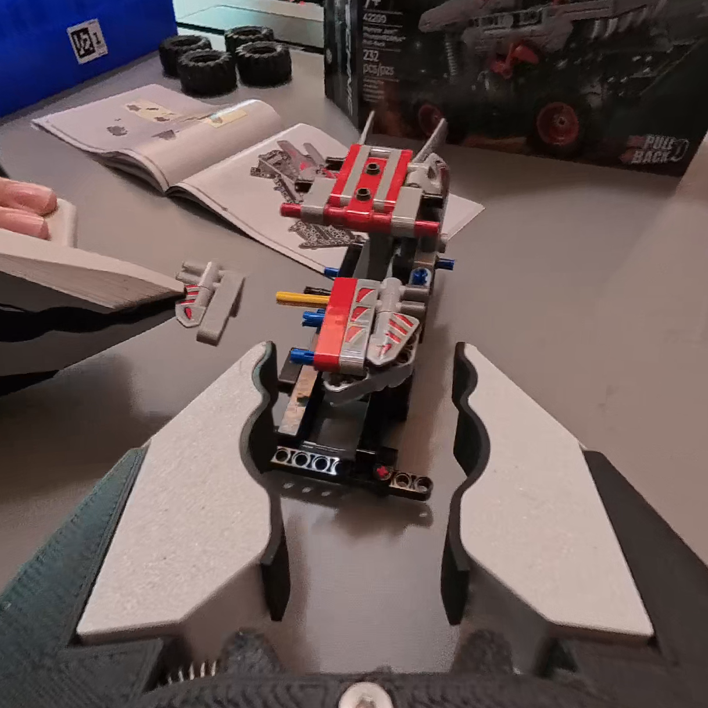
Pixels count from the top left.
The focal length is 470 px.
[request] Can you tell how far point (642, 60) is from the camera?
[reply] approx. 32.4 cm
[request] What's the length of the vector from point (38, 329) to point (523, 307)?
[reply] approx. 23.2 cm
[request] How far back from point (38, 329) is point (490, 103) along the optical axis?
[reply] approx. 19.1 cm
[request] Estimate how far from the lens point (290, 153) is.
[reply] approx. 37.3 cm
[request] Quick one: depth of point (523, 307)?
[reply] approx. 26.5 cm
